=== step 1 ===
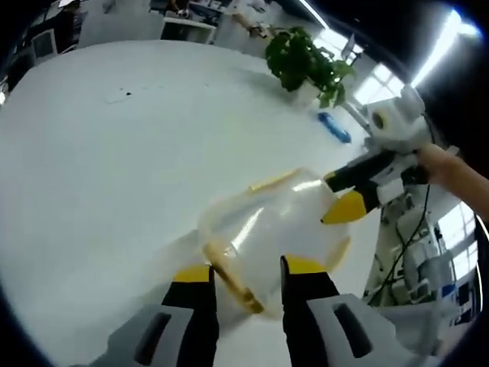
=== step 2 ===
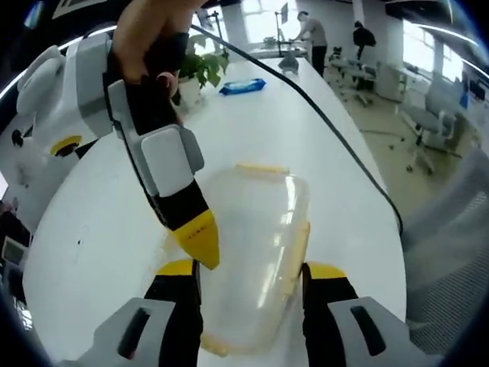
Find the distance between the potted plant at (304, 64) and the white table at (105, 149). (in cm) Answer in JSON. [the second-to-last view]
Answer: {"result_cm": 59.2}
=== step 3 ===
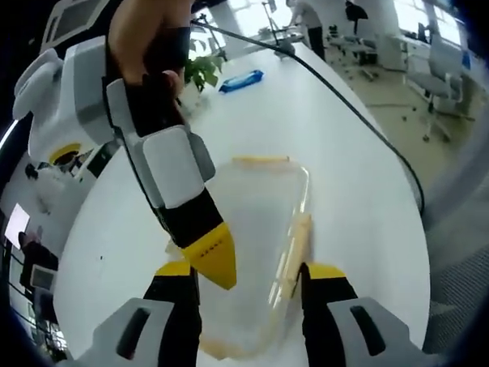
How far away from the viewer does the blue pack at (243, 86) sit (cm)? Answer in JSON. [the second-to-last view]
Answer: {"result_cm": 58.5}
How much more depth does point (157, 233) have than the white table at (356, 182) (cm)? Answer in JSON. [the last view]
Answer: {"result_cm": 7.4}
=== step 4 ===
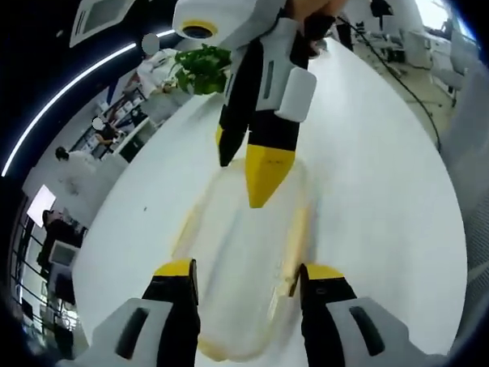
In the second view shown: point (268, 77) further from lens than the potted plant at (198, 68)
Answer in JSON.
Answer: {"result": true}
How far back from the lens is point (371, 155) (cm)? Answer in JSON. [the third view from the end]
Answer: {"result_cm": 26.9}
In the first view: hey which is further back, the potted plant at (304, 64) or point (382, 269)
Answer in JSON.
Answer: {"result": "point (382, 269)"}
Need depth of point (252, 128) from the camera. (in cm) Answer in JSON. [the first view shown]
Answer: {"result_cm": 35.7}
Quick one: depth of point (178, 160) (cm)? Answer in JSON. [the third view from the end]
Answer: {"result_cm": 7.3}
